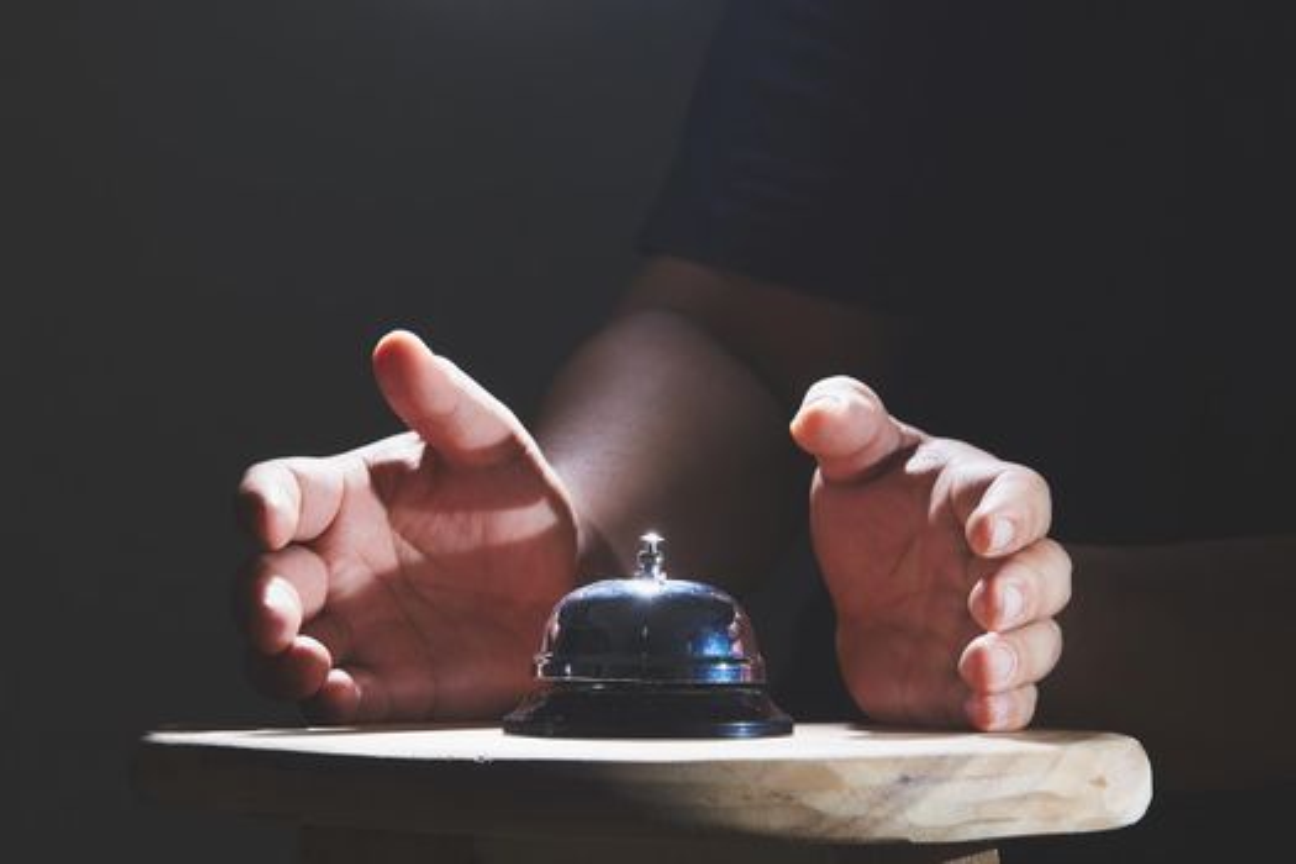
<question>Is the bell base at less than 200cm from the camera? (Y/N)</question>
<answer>Y</answer>
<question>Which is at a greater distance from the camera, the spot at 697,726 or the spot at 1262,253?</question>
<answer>The spot at 1262,253</answer>
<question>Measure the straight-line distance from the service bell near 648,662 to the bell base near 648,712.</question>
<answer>Roughly 1.7cm</answer>
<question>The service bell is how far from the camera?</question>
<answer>Roughly 87.9cm</answer>
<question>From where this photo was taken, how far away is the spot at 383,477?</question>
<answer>Roughly 98.8cm</answer>
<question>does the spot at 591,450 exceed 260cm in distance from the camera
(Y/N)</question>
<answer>N</answer>
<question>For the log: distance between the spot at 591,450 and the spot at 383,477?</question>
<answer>Roughly 15.2cm</answer>
